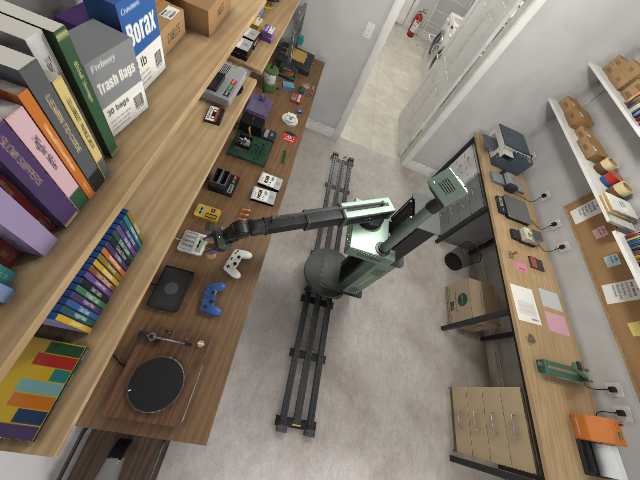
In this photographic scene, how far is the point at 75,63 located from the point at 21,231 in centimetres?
25.2

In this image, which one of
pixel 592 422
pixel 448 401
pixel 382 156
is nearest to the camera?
pixel 592 422

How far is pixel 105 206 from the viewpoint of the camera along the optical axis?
19.36 inches

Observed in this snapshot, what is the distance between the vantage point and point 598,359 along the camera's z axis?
1863 mm

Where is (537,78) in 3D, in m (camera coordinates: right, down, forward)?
(2.037, -1.512, 2.518)

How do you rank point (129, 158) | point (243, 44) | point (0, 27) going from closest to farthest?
point (0, 27)
point (129, 158)
point (243, 44)

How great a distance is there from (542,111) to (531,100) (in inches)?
7.78

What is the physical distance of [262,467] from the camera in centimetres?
173.2

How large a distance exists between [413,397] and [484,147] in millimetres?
2621

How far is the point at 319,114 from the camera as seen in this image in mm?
3198

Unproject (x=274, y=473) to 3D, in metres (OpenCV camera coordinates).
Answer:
(-0.294, 1.508, 1.737)

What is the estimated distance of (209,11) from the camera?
29.91 inches

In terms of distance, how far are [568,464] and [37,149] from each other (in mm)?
2575

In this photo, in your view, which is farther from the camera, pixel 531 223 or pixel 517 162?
pixel 517 162

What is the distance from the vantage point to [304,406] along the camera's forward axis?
1.963m

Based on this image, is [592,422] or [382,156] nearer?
[592,422]

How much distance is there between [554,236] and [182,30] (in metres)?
3.032

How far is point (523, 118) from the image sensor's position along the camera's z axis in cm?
284.7

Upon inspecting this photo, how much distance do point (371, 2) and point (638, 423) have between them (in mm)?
3476

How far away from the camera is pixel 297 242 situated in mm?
2572

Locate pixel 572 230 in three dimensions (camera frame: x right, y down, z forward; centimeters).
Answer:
(212.6, -8.0, 226.3)

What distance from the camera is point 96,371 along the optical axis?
64.2 cm
